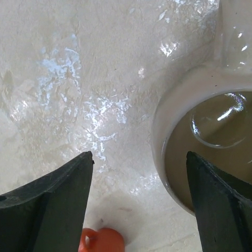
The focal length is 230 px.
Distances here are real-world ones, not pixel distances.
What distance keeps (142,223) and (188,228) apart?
5.1 cm

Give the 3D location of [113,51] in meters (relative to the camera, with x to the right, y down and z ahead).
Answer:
(-0.010, -0.064, 0.198)

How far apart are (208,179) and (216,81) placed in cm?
4.8

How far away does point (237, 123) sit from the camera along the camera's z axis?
0.179 metres

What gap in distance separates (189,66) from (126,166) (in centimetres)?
11.6

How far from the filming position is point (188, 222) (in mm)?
242

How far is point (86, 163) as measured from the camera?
13.1cm

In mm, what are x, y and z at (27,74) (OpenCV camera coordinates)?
(-95, -50, 227)

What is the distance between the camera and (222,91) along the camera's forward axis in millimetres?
104

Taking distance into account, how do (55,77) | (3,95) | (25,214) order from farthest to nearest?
1. (3,95)
2. (55,77)
3. (25,214)

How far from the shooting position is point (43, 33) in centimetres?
20.8

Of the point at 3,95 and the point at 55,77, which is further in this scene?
the point at 3,95

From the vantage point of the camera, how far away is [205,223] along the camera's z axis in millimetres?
104

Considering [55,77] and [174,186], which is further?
[55,77]

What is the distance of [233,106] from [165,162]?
0.290ft

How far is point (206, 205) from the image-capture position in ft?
0.341

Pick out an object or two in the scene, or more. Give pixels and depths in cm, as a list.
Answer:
- table (45, 79): 22.4 cm
- beige glazed ceramic mug (250, 152): 16.7 cm

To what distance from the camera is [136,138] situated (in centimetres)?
22.2
